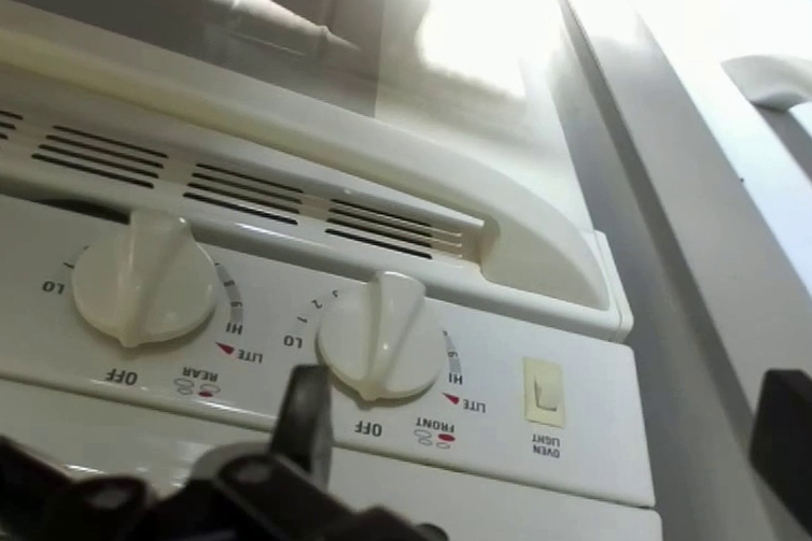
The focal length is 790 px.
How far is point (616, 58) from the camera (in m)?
0.525
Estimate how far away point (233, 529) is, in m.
0.104
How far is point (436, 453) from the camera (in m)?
0.285
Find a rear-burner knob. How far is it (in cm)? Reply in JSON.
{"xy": [145, 282], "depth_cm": 27.7}
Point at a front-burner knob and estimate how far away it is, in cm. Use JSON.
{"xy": [381, 340], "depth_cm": 29.4}
